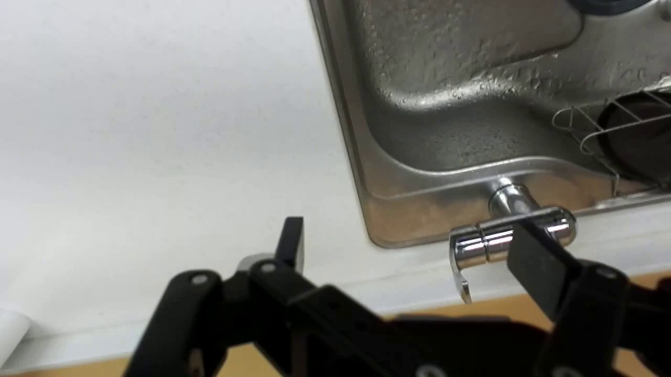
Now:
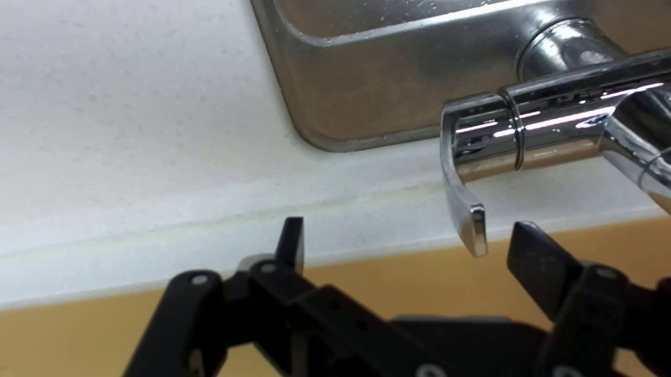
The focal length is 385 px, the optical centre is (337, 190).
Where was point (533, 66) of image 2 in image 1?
[495, 206]
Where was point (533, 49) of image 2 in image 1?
[496, 197]
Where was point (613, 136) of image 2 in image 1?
hidden
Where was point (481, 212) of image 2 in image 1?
[466, 285]
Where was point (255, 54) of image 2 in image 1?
[356, 205]
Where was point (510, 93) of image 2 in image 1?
[480, 226]
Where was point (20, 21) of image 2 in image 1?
[252, 196]
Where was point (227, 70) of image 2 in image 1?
[340, 212]
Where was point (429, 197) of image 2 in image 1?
[446, 274]
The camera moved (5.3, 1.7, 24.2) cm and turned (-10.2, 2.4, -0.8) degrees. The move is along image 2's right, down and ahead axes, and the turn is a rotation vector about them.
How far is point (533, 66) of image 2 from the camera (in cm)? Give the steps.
Match in image 1: (495, 206)
Lens distortion: small
Corrected for the turn = (495, 206) rotated by (10.2, -2.4, 0.8) degrees = (478, 140)
Disparity in y = 140 - 66 = 74 px
Pixels from centre = 140 - 190 = -50 px
Depth = (focal length * move down - pixels from centre * move ahead) / disparity = (385 * 1.7 - (-50) * 24.2) / 74 = (654.5 - (-1210)) / 74 = 1864.5 / 74 = 25.2 cm
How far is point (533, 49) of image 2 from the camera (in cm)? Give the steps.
Match in image 1: (496, 197)
Lens distortion: small
Corrected for the turn = (496, 197) rotated by (10.2, -2.4, 0.8) degrees = (480, 130)
Disparity in y = 130 - 49 = 81 px
Pixels from centre = 130 - 190 = -60 px
Depth = (focal length * move down - pixels from centre * move ahead) / disparity = (385 * 1.7 - (-60) * 24.2) / 81 = (654.5 - (-1452)) / 81 = 2106.5 / 81 = 26.0 cm
